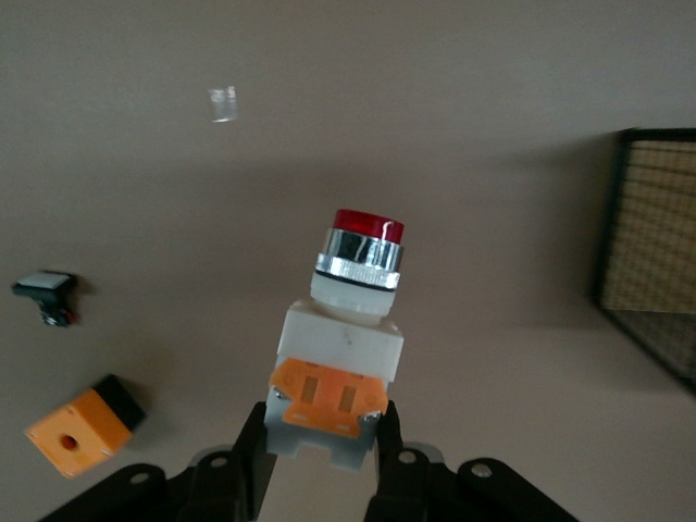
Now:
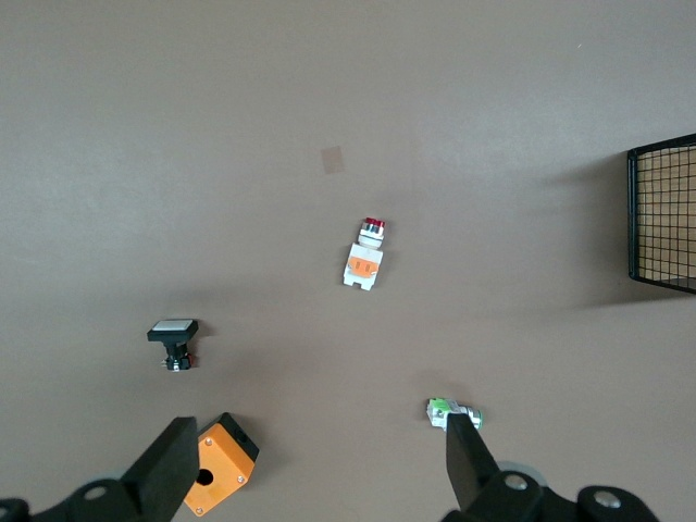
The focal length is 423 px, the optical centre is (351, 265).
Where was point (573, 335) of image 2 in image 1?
[504, 354]
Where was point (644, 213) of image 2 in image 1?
[620, 223]
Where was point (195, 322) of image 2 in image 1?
[73, 279]
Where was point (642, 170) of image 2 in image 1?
[629, 163]
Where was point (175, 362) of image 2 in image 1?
[49, 318]
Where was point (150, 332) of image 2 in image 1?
[16, 286]
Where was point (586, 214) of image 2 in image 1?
[546, 212]
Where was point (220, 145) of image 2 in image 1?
[88, 70]
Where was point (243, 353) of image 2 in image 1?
[126, 318]
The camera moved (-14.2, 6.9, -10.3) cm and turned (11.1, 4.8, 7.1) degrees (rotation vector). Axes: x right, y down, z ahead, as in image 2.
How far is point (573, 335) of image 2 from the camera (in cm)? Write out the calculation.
Same point in image 1: (504, 354)
Lens distortion: small
Corrected for the turn = (504, 354) rotated by (-11.1, -4.8, -7.1) degrees = (488, 422)
Disparity in y = 422 - 335 = 87 px
Pixels from centre = 422 - 265 = 157 px
Depth = (focal length · move down - pixels from centre · move ahead) / disparity = (423 · 6.9 - 157 · (-10.3)) / 87 = (2918.7 - (-1617.1)) / 87 = 4535.8 / 87 = 52.1 cm
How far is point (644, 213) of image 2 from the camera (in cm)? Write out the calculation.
Same point in image 1: (620, 223)
Lens distortion: small
Corrected for the turn = (620, 223) rotated by (-11.1, -4.8, -7.1) degrees = (569, 276)
Disparity in x = 569 - 644 = -75 px
Pixels from centre = 569 - 351 = 218 px
Depth = (focal length · move right - pixels from centre · move ahead) / disparity = (423 · (-14.2) - 218 · (-10.3)) / (-75) = (-6006.6 - (-2245.4)) / (-75) = -3761.2 / (-75) = 50.1 cm
